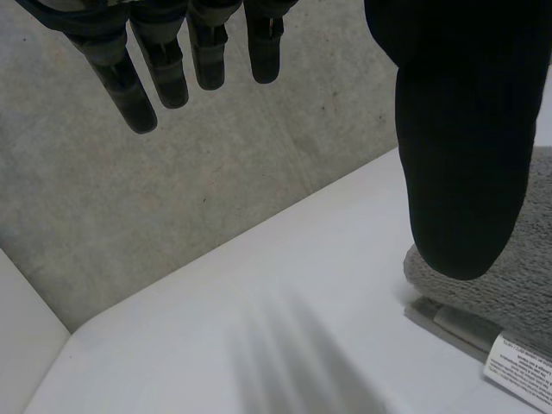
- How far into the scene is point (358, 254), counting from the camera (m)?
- 0.425 m
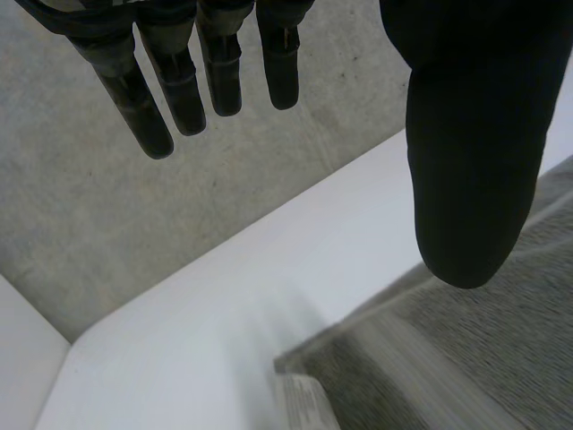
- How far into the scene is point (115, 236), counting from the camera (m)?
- 0.593 m
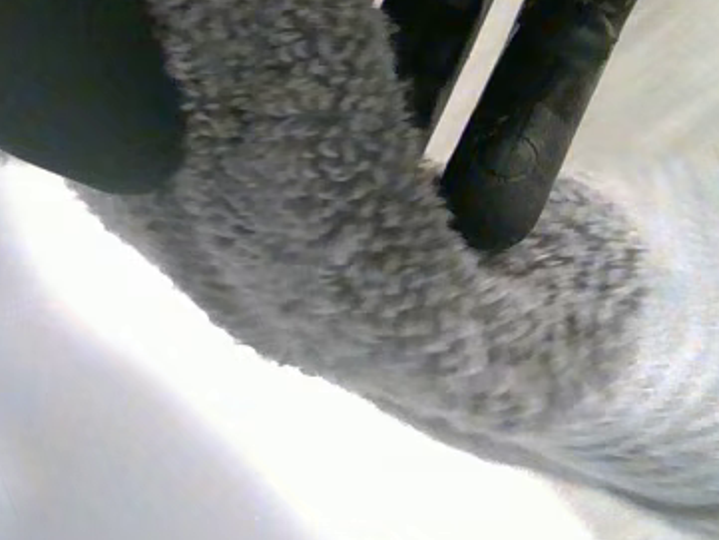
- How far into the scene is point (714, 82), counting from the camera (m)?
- 0.574 m
